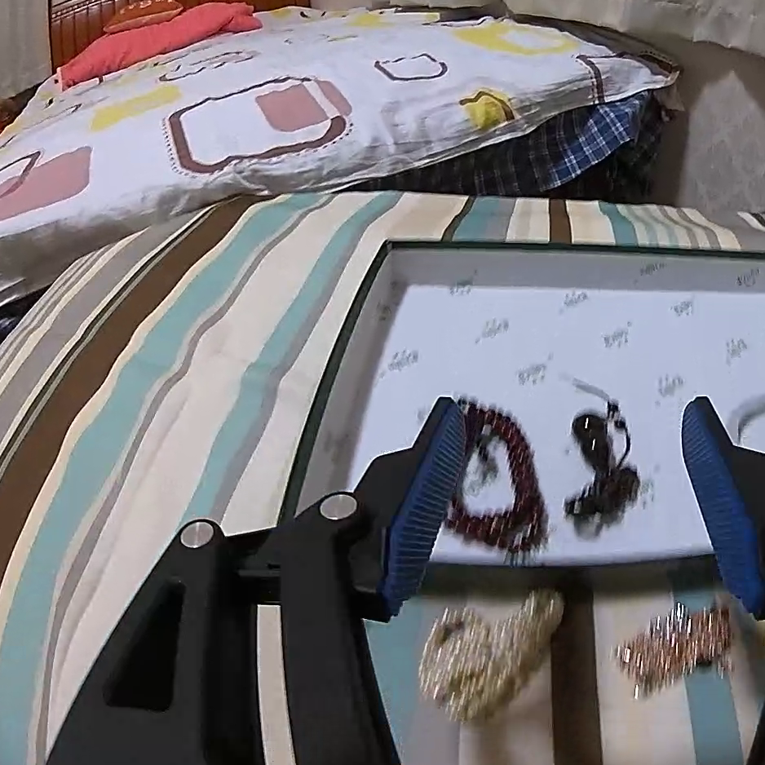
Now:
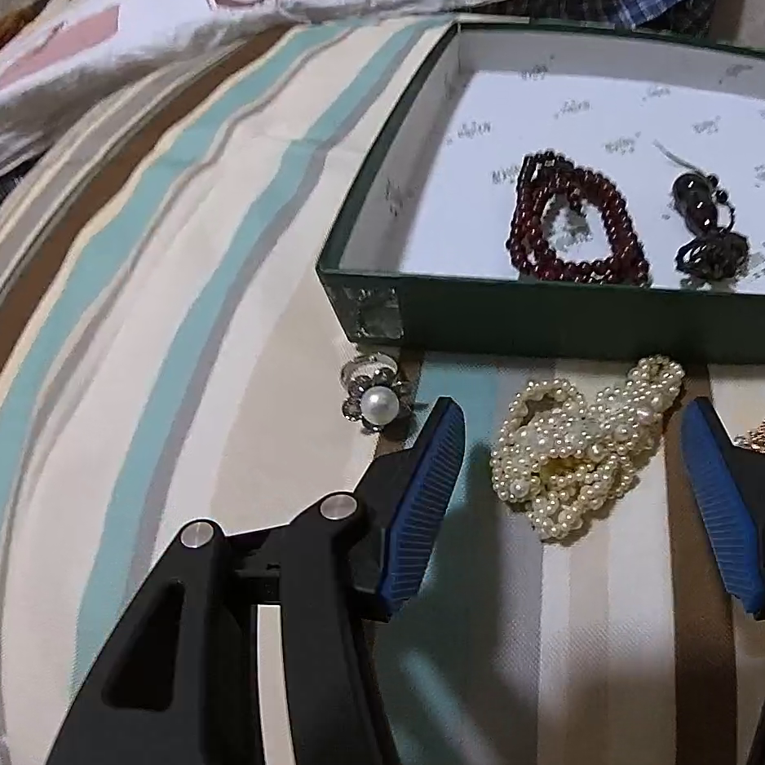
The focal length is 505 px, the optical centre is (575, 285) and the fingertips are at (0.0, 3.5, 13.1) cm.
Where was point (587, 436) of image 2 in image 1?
[484, 661]
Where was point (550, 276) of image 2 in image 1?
[459, 528]
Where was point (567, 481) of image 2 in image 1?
[472, 689]
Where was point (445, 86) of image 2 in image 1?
[379, 309]
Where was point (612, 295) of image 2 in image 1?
[506, 566]
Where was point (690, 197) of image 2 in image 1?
[585, 438]
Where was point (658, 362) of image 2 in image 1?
[545, 597]
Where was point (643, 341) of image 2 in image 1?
[531, 585]
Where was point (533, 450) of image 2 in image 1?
[447, 667]
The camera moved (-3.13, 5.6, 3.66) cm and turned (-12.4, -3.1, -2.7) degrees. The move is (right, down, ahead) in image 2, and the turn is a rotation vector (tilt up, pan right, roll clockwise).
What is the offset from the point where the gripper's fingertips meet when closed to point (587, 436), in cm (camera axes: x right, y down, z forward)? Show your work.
Same point in image 1: (484, 661)
Lens distortion: too large to triangulate
Depth ≈ 12.2 cm
Right of the camera ≈ 0.3 cm
Down from the camera ≈ 3.8 cm
From the fingertips = (right, down, depth) − fingertips = (0.3, 3.8, 12.2) − (0.0, 3.5, 13.1) = (0.3, 0.3, -0.9) cm
If I closed now, would that point be between the fingertips? yes
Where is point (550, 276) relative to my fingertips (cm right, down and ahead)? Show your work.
Same point in image 1: (459, 528)
Lens distortion: too large to triangulate
Depth ≈ 16.6 cm
Right of the camera = (x − centre x) × depth / focal length = (550 − 575) × 16.6 / 505 = -0.8 cm
Down from the camera = (y − centre y) × depth / focal length = (276 − 285) × 16.6 / 505 = -0.3 cm
From the fingertips = (right, down, depth) − fingertips = (-0.8, -0.3, 16.6) − (0.0, 3.5, 13.1) = (-0.8, -3.8, 3.5) cm
If I closed now, would that point be between the fingertips? no
